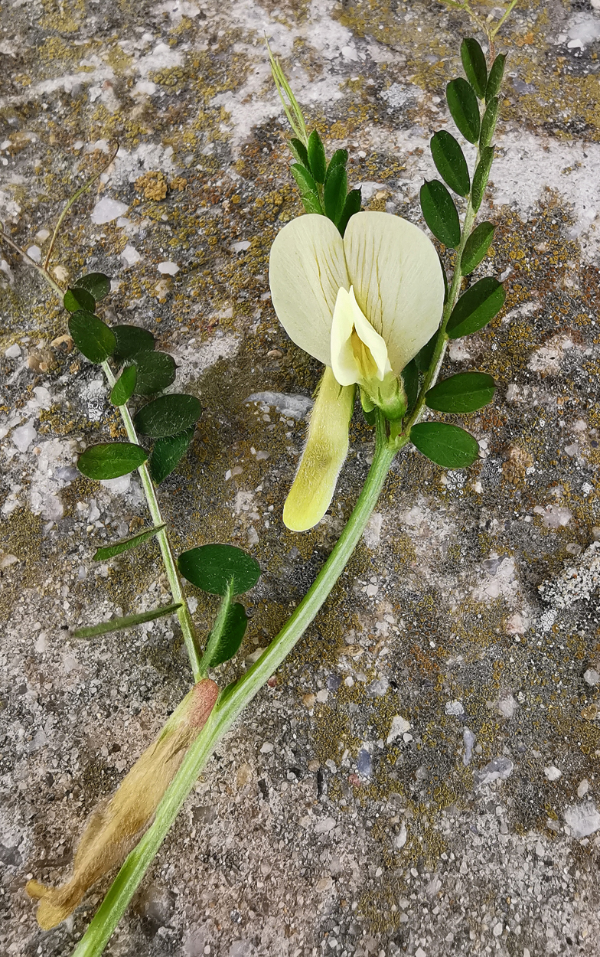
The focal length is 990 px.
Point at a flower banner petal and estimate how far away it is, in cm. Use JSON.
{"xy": [396, 282], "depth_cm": 8.9}
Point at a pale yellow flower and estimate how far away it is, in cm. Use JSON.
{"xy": [352, 328], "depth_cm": 8.9}
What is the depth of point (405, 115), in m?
0.13
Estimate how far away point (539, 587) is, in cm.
10.8
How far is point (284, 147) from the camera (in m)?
0.12
